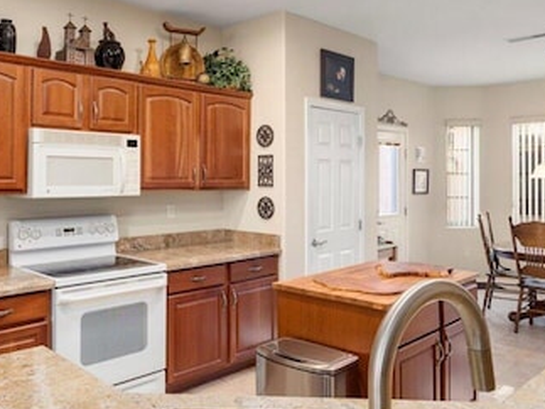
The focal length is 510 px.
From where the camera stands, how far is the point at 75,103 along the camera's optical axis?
118 inches

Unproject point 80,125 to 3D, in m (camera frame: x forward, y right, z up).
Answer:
(3.02, -1.20, 0.49)

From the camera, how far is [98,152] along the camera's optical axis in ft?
10.1

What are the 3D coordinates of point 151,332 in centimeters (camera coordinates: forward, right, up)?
(307, -75, -78)

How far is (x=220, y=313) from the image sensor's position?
140 inches

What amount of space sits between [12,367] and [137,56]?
2977mm

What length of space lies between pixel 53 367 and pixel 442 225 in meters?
6.88

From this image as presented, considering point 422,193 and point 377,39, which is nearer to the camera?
point 377,39

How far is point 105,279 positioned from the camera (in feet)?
9.20

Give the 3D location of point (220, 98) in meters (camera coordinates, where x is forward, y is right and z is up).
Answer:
(3.91, -0.42, 0.82)

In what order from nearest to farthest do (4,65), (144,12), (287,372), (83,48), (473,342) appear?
(473,342) → (287,372) → (4,65) → (83,48) → (144,12)

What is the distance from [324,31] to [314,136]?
89 centimetres

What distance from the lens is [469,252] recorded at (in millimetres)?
7440

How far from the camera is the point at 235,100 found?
159 inches

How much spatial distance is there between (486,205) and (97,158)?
5.90m

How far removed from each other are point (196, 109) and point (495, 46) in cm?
318

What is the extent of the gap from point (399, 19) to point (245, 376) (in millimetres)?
3039

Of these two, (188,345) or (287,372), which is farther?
(188,345)

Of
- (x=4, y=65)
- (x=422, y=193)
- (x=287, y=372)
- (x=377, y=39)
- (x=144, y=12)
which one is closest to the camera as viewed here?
(x=287, y=372)

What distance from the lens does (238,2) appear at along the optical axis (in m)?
3.72

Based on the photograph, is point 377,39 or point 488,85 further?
point 488,85

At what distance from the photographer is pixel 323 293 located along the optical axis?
2334 mm

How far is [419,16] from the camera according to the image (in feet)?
13.9
